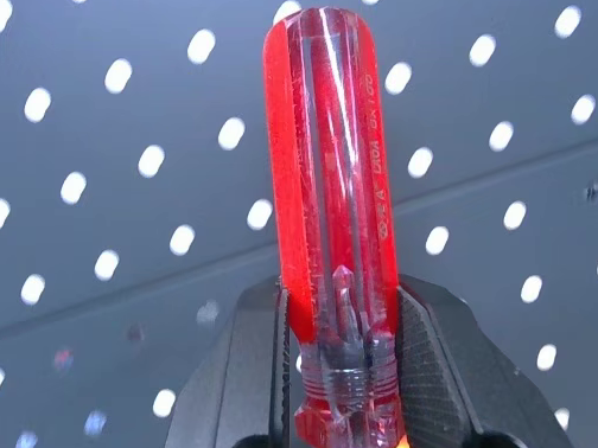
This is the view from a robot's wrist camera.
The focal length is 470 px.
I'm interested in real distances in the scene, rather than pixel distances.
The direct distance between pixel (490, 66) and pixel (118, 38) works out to 9.9 cm.
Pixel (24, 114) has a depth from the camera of 12.6 cm.
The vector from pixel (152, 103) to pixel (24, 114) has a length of 3.5 cm.
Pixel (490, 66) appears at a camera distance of 12.7 cm.
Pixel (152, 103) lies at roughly 12.6 cm from the camera.
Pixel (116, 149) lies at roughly 12.7 cm from the camera.
